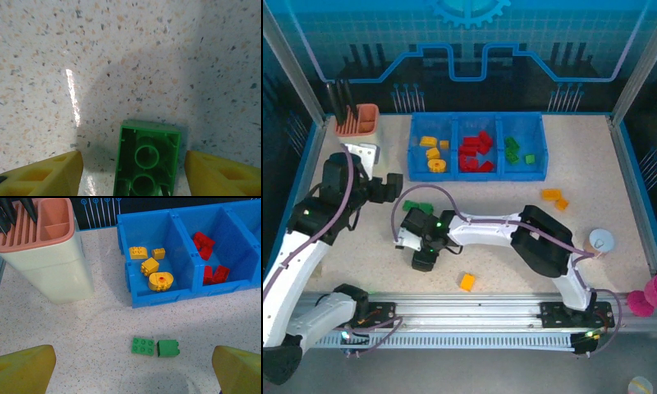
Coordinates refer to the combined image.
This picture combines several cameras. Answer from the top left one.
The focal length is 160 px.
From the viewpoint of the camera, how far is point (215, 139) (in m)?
0.103

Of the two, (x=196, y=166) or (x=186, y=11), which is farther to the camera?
(x=186, y=11)

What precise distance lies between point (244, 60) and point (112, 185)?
11.8 cm

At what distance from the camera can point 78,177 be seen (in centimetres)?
8.7

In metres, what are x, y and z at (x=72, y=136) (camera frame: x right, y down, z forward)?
(-0.039, 0.024, 0.105)

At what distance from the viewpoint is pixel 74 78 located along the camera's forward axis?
0.340ft

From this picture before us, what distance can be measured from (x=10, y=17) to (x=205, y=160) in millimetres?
144

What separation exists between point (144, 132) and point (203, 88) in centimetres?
4.7

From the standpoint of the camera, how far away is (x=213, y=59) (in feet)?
0.331

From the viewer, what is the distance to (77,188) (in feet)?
0.283

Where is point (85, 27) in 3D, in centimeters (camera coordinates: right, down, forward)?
(-2.9, -4.7, 10.2)

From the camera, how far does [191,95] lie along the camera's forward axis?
0.336ft

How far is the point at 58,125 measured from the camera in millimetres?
105

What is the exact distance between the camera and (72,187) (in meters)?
0.078

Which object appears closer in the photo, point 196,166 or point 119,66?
point 196,166

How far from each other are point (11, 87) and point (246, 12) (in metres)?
0.159
